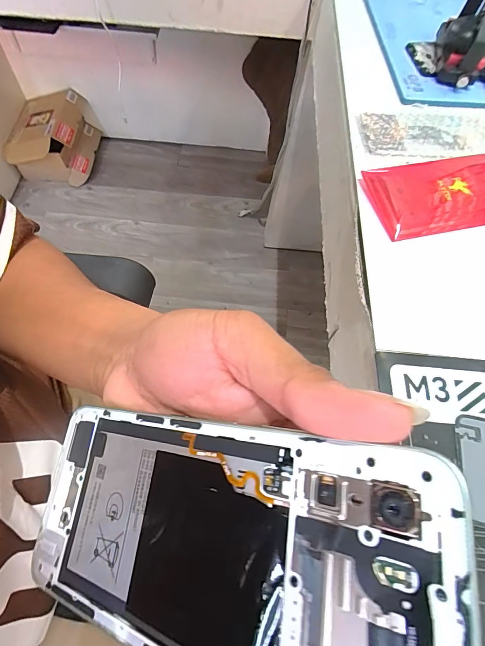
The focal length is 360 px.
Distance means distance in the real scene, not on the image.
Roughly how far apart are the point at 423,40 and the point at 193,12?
1.395 feet

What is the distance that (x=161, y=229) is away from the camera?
1.31 metres

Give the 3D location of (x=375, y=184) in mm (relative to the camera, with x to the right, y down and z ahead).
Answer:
(133, -144, 374)

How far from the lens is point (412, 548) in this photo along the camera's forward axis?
0.311 ft

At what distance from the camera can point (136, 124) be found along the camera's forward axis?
138.8cm

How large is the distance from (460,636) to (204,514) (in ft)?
0.24

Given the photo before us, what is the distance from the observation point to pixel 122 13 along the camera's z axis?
63.8 cm

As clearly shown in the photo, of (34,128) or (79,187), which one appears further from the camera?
(79,187)

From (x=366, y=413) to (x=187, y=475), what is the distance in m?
0.07

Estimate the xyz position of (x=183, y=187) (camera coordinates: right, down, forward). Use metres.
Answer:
(-0.246, -0.549, 1.408)

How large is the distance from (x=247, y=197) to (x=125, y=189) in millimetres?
483

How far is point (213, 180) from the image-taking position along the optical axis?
142.1 centimetres

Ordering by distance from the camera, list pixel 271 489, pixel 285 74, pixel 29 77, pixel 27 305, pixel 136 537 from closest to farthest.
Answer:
pixel 271 489 < pixel 136 537 < pixel 27 305 < pixel 285 74 < pixel 29 77

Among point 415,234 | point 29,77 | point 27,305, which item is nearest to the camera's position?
point 27,305

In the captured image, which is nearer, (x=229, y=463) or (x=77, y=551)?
(x=229, y=463)

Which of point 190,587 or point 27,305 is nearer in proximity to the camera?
point 190,587

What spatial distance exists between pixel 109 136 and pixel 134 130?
112 mm

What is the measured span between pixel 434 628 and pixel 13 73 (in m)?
1.58

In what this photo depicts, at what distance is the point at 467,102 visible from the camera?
454 millimetres

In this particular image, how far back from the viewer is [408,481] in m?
0.10

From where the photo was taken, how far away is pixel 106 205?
52.12 inches

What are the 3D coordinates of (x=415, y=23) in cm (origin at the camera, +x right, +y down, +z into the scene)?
(24.6, -43.8, 52.7)

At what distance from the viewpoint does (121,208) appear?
1.32 m
